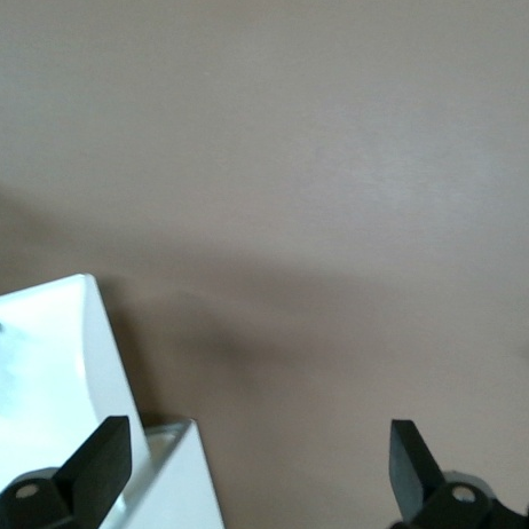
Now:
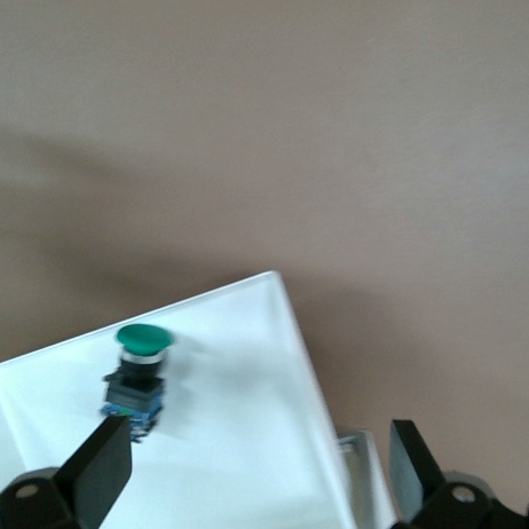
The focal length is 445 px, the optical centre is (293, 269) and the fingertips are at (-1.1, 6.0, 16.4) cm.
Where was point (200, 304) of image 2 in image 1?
[24, 298]
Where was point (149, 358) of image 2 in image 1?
out of view
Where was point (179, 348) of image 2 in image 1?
[6, 336]
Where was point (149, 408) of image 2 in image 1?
out of view
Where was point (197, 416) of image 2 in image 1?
[20, 397]
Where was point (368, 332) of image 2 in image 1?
[197, 331]
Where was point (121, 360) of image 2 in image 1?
out of view
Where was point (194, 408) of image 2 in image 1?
[15, 389]
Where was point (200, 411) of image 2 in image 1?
[23, 393]
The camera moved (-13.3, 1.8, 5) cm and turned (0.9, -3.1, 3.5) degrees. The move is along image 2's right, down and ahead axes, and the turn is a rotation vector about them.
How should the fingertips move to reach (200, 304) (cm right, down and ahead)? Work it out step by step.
In image 1: (24, 298)
Lens distortion: small
Without the rotation = (24, 298) rotated by (-0.9, 3.1, -3.5) degrees = (58, 319)
Shift in x = 58 - 200 = -142 px
Pixels from centre = 58 - 293 = -235 px
Depth = (focal length * move right - pixels from centre * move ahead) / shift = (445 * (-13.3) - (-235) * 5) / (-142) = (-5918.5 - (-1175)) / (-142) = -4743.5 / (-142) = 33.4 cm
Right of the camera = (x - centre x) * depth / focal length = (200 - 293) * 33.4 / 445 = -7.0 cm
Down from the camera = (y - centre y) * depth / focal length = (304 - 269) * 33.4 / 445 = 2.6 cm
Offset = (right, down, depth) - fingertips = (-7.0, 2.6, 33.4) - (-1.1, 6.0, 16.4) = (-5.9, -3.4, 17.0) cm
Between the fingers? no
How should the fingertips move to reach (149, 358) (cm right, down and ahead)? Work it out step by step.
In image 1: out of view, so can't triangulate
Depth by eye ~ 31.1 cm
Right of the camera = (x - centre x) * depth / focal length = (149 - 293) * 31.1 / 445 = -10.1 cm
Down from the camera = (y - centre y) * depth / focal length = (358 - 269) * 31.1 / 445 = 6.2 cm
Offset = (right, down, depth) - fingertips = (-10.1, 6.2, 31.1) - (-1.1, 6.0, 16.4) = (-9.0, 0.2, 14.7) cm
Between the fingers? no
